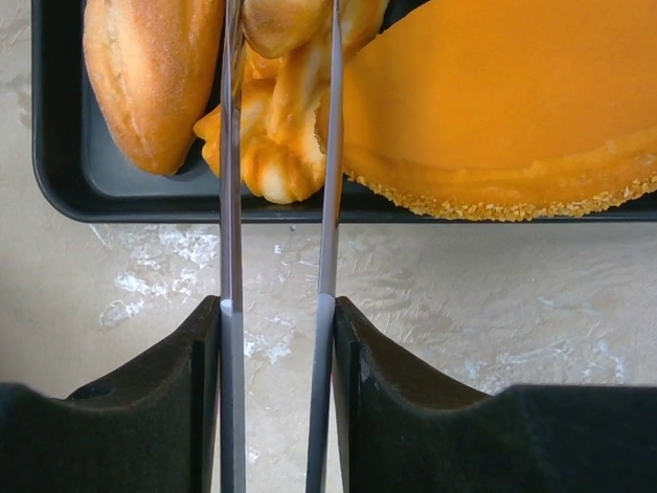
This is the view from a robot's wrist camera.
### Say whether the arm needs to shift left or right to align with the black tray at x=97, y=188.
left

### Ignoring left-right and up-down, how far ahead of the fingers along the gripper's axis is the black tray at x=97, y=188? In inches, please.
4.7

